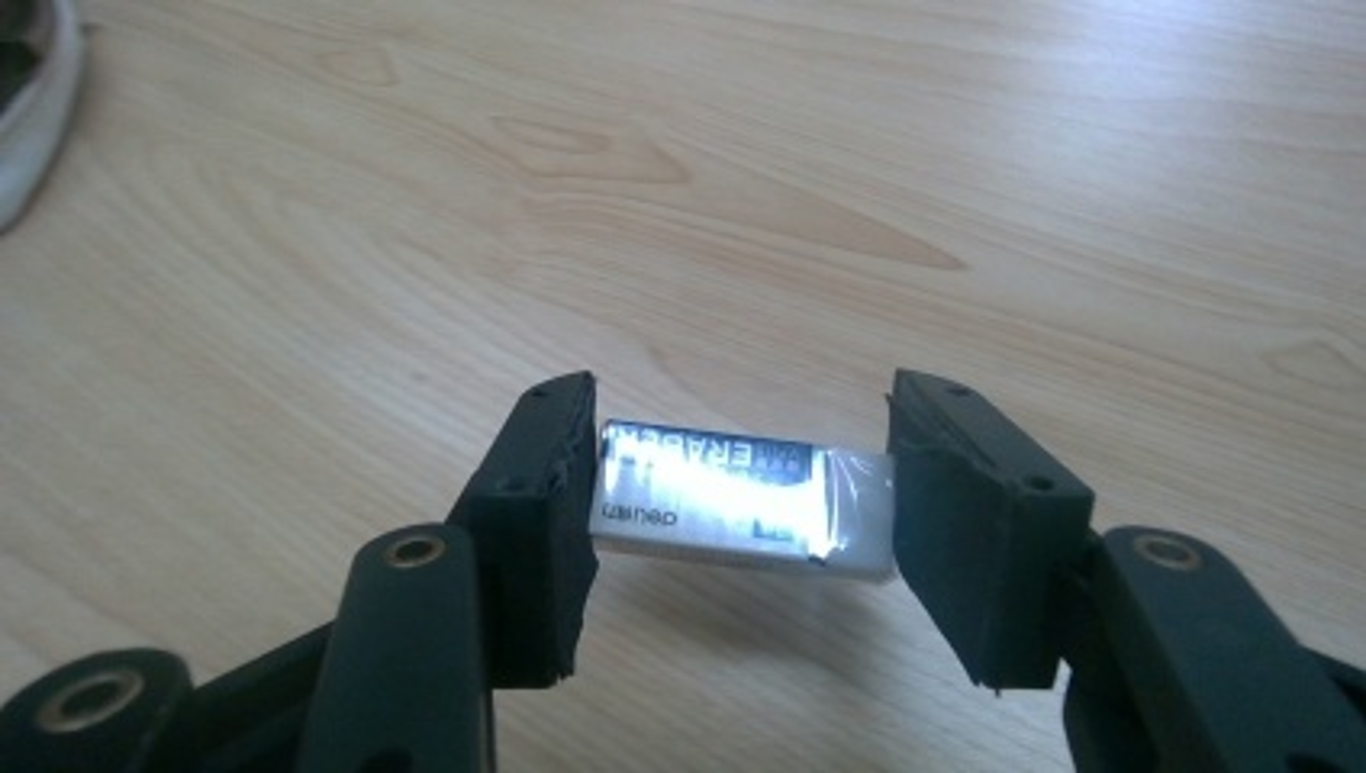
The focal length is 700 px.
**Question:** What is the depth value of the eraser (metres)?
**Answer:** About 0.087 meters

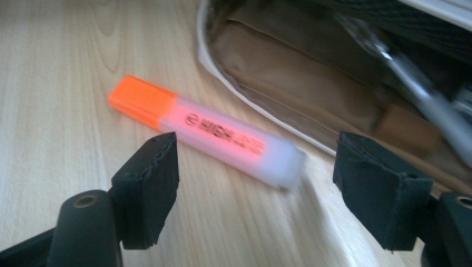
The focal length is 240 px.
**Question:** What is the depth value of the orange highlighter (metres)?
**Answer:** About 0.132 meters

